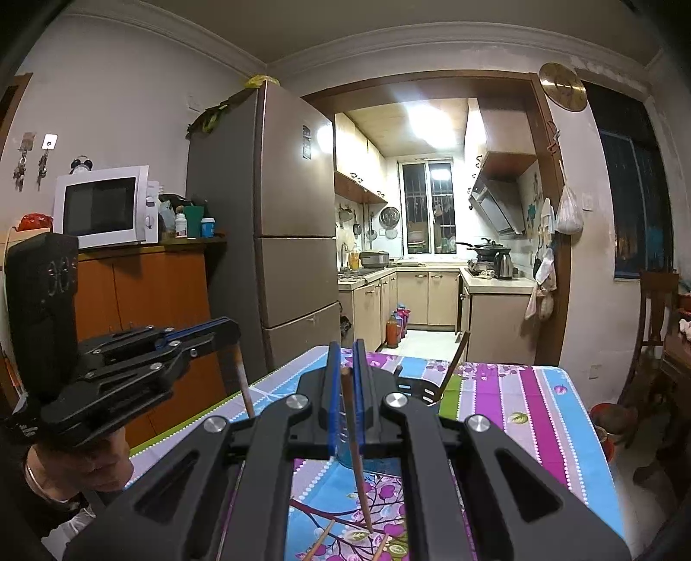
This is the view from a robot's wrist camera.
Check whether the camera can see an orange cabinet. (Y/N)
Y
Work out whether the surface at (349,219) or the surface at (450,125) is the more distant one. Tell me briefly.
That's the surface at (349,219).
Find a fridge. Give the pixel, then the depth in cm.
(285,225), 104.4 cm
